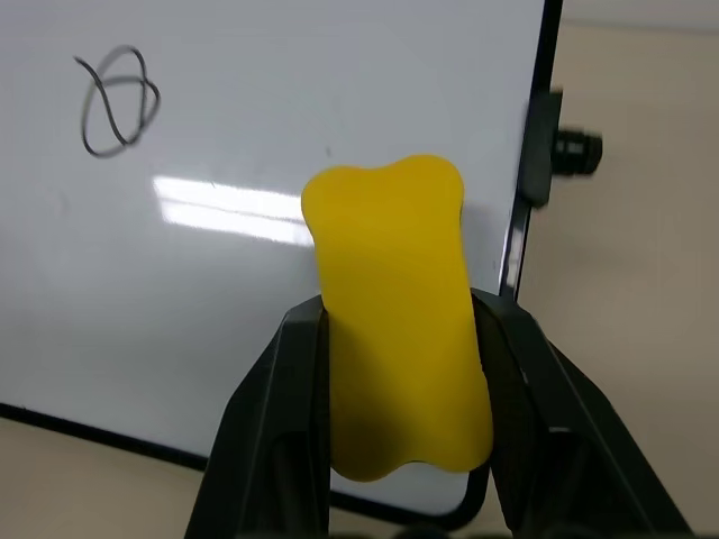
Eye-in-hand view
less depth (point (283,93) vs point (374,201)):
Point (374,201)
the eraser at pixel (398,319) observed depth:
8.7 centimeters
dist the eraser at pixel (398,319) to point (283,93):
9.4 centimeters
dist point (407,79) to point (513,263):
6.7 centimeters
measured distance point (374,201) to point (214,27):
10.1 centimeters
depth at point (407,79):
14.0 centimeters
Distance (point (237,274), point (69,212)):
6.5 centimeters
